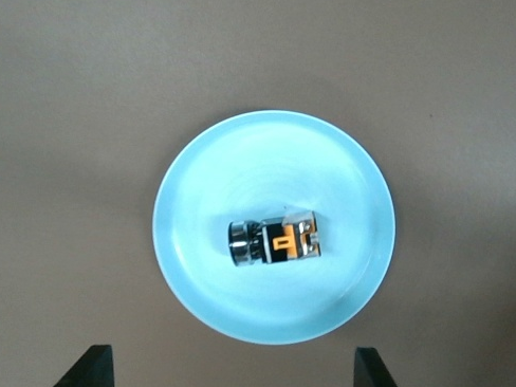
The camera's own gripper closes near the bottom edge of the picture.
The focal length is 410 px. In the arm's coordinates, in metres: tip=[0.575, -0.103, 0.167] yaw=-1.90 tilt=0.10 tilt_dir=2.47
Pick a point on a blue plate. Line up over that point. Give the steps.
Blue plate: at (271, 163)
Spot straight below the gripper: (252, 262)
Offset right in the image ≈ 0.016 m
Offset up in the image ≈ 0.072 m
Image right, in the arm's axes = (cos(yaw), sin(yaw)) = (cos(-1.90), sin(-1.90)) = (-0.323, -0.946)
Image up, in the arm's axes = (-sin(yaw), cos(yaw)) = (0.946, -0.323)
Move = offset right × image right + offset up × image up = 0.016 × (-0.323, -0.946) + 0.072 × (0.946, -0.323) = (0.063, -0.038) m
Goal = tip + move = (0.575, -0.103) + (0.063, -0.038) = (0.638, -0.141) m
Length of the move = √(0.063² + (-0.038)²) = 0.074 m
Lined up before moving (within 0.02 m)? 0.074 ≥ 0.02, so no
